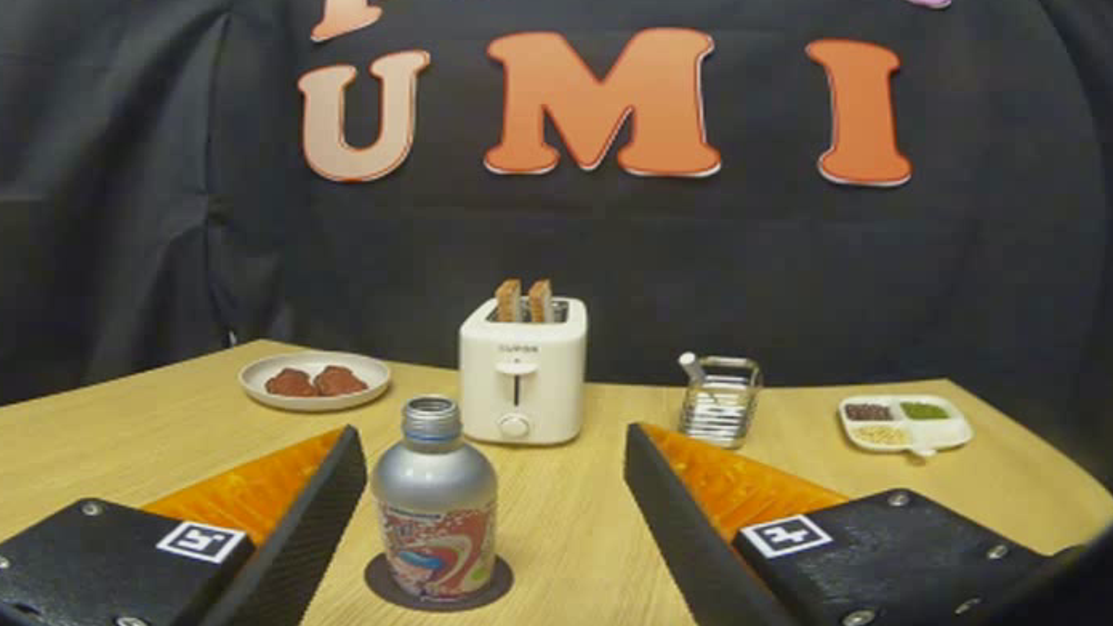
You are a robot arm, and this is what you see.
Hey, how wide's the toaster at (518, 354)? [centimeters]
Roughly 12.9 cm.

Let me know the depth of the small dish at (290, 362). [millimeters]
Roughly 786 mm.

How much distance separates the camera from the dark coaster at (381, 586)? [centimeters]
Roughly 27.1 cm.

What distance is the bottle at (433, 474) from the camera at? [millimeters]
Roughly 248 mm.

